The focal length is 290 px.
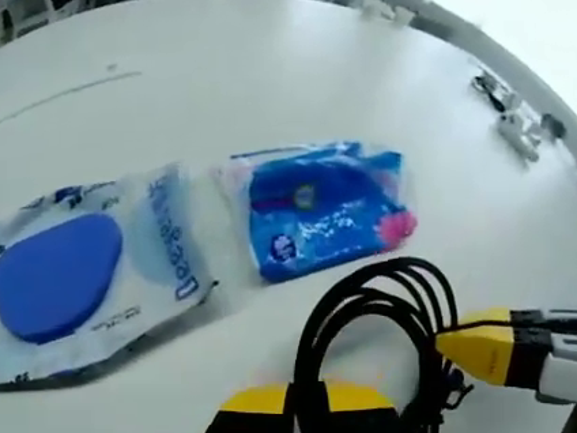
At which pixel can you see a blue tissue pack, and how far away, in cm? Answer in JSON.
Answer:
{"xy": [323, 207], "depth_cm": 20.3}

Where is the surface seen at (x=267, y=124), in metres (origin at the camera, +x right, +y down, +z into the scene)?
(-0.020, -0.087, 0.263)

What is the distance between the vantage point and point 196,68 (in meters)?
0.312

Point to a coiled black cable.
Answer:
[370, 319]

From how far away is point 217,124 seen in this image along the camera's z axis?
25.0 centimetres

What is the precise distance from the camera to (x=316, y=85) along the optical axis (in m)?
0.337

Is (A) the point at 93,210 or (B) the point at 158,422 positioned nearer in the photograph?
(B) the point at 158,422

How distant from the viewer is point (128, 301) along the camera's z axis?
13.6 cm

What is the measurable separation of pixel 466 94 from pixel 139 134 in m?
0.660

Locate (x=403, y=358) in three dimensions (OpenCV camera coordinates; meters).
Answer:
(0.074, 0.088, 0.157)

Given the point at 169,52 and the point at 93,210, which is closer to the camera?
the point at 93,210

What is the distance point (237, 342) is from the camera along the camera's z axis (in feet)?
0.476

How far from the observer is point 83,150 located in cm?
20.4

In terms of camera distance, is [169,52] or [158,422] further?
[169,52]

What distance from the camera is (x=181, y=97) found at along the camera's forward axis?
0.880 ft

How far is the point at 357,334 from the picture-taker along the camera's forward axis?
162 mm

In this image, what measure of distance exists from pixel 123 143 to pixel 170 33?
12.00 inches

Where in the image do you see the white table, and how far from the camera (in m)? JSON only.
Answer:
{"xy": [241, 74], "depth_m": 0.319}

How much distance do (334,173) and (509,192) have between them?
0.307 m

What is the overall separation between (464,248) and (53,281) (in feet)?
1.048
